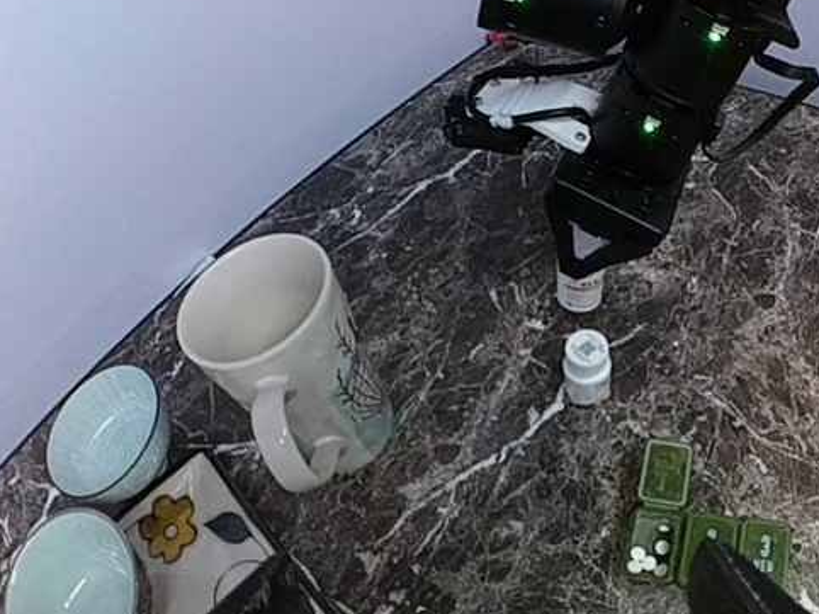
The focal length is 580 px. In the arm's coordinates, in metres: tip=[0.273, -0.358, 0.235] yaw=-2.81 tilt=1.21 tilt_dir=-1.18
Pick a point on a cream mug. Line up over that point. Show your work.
Cream mug: pixel (243, 341)
Spot straight below the gripper: below the picture
Error right in the picture ≈ -0.174 m
Error up in the picture ≈ 0.178 m
Picture right, in the arm's axes = (cos(yaw), sin(yaw)) = (cos(-2.81), sin(-2.81)) = (-0.946, -0.326)
Picture up, in the arm's axes = (-sin(yaw), cos(yaw)) = (0.326, -0.946)
Move = error right * picture right + error up * picture up = -0.174 * (-0.946, -0.326) + 0.178 * (0.326, -0.946) = (0.223, -0.112) m
New position = tip + move = (0.273, -0.358) + (0.223, -0.112) = (0.496, -0.470) m
Length of the move = sqrt(0.223^2 + (-0.112)^2) = 0.250 m
Lined up before moving (within 0.02 m)? 0.250 >= 0.02, so no
